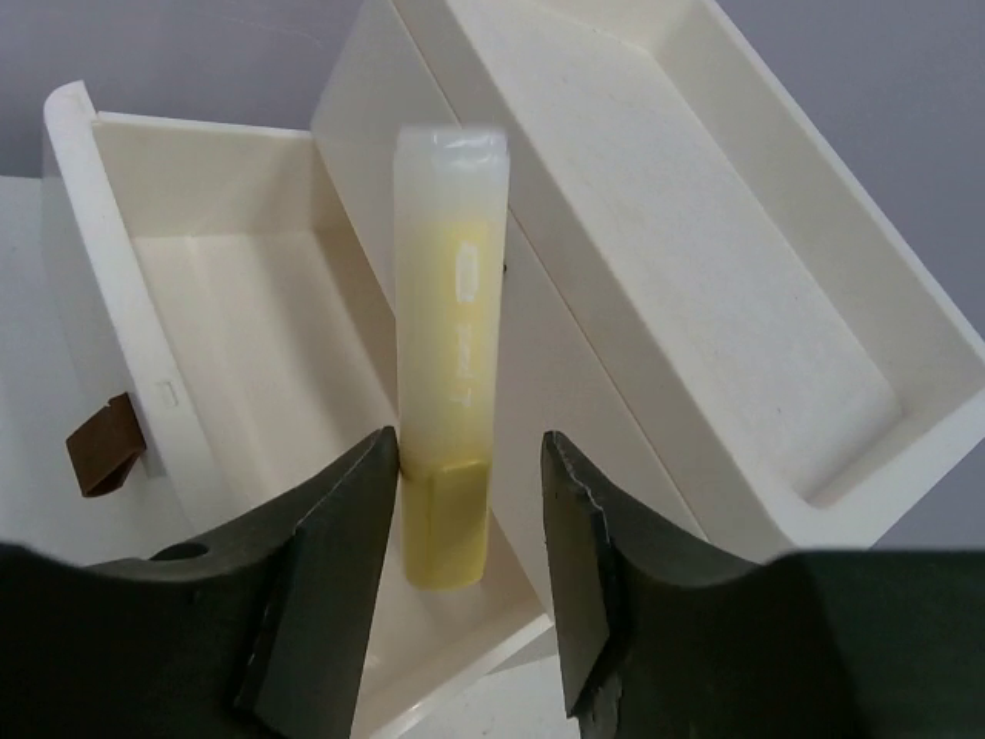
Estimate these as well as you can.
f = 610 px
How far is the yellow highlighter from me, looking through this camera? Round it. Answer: 13 cm
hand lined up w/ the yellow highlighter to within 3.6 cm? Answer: yes
